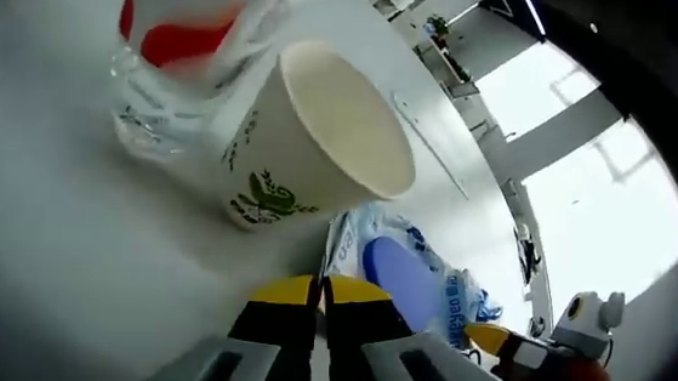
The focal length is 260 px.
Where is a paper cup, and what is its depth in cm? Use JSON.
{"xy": [320, 147], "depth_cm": 7.0}
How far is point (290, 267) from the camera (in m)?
0.139
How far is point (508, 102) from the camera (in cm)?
306.7
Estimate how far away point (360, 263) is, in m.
0.157
